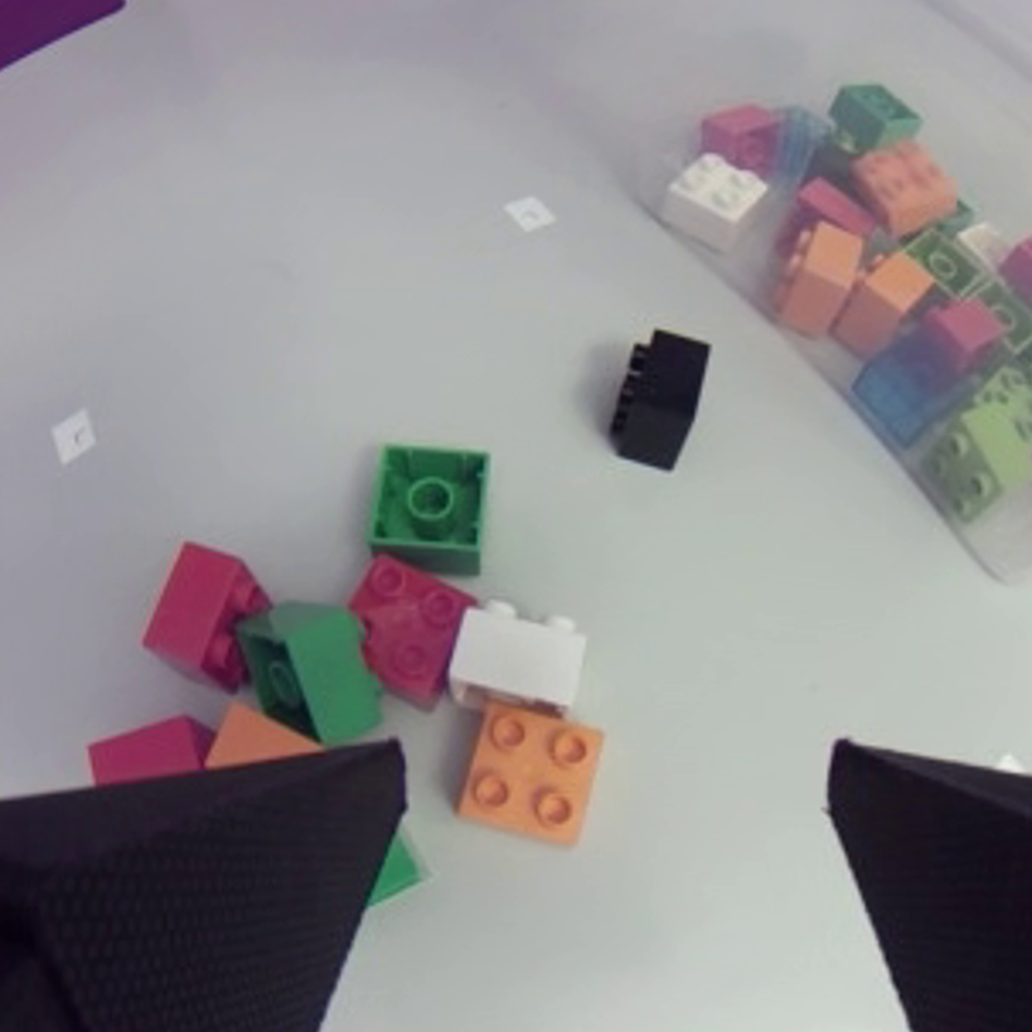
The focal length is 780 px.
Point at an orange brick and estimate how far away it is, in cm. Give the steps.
Pixel: (533, 768)
Opposite edges: (474, 757), (589, 789)
Span in pixels = sqrt((589 - 474)**2 + (789 - 757)**2) = 119 px
Real span ~ 3.0 cm
Depth = focal length * real span / span in pixels = 780 * 3.0 / 119 = 19.7 cm
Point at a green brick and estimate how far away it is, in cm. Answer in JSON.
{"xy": [427, 502], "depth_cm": 22.3}
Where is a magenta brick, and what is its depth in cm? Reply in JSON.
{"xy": [206, 597], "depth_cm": 18.2}
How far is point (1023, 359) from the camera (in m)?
0.196
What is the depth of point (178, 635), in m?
0.176
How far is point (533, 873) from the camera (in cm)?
19.9
